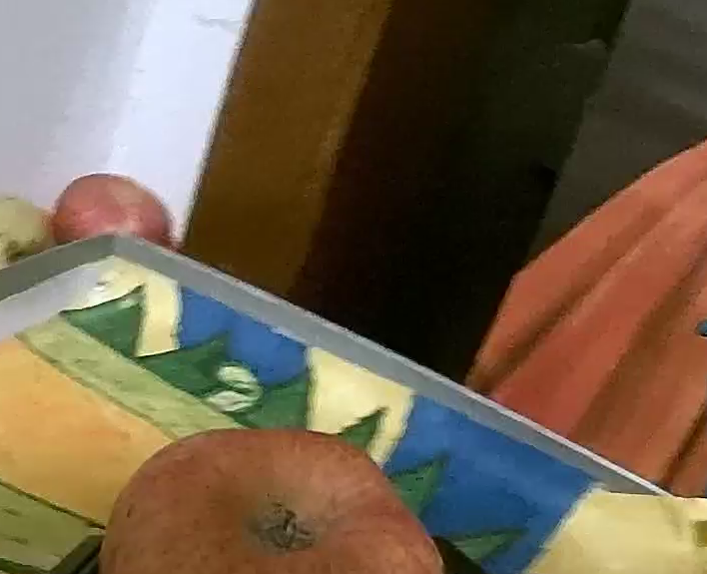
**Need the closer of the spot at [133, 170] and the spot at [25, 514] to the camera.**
the spot at [25, 514]

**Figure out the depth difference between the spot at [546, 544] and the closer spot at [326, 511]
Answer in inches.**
7.8 inches

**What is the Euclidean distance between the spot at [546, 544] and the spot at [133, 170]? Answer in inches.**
12.9 inches

